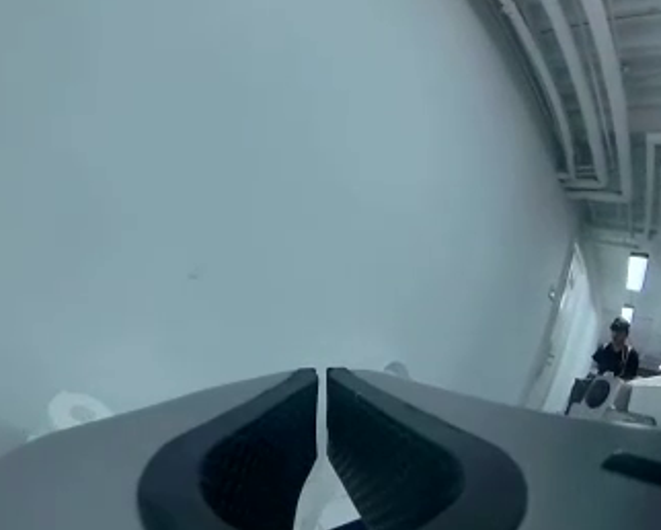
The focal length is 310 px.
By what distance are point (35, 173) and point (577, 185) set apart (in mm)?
2663

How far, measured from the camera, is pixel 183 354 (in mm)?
637

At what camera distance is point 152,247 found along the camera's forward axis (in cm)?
55.8

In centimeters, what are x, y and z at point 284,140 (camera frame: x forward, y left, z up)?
(67.1, 10.7, 28.6)

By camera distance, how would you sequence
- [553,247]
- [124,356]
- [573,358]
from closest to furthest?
[124,356] < [553,247] < [573,358]

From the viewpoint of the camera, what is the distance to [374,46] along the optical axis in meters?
0.757

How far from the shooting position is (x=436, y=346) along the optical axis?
1193 millimetres

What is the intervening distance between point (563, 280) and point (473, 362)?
4.553ft

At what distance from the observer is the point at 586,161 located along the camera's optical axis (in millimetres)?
1644

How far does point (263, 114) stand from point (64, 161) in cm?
41.8

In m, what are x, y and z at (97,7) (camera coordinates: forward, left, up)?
(0.370, 0.444, 0.471)

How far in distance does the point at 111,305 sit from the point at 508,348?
186.9 centimetres

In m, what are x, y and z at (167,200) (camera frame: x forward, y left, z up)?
(0.554, 0.322, 0.121)

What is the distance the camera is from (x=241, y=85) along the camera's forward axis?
0.581m

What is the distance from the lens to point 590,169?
5.381ft

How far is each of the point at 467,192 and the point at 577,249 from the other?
199.6cm

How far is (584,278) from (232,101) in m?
3.384

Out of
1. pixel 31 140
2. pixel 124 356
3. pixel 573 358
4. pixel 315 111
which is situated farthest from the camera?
pixel 573 358

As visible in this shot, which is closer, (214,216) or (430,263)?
(214,216)

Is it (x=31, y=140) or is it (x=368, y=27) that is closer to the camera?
(x=31, y=140)

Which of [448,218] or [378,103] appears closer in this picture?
[378,103]

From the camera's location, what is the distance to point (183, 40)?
19.13 inches

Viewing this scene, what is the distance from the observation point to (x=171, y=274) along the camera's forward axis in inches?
23.25
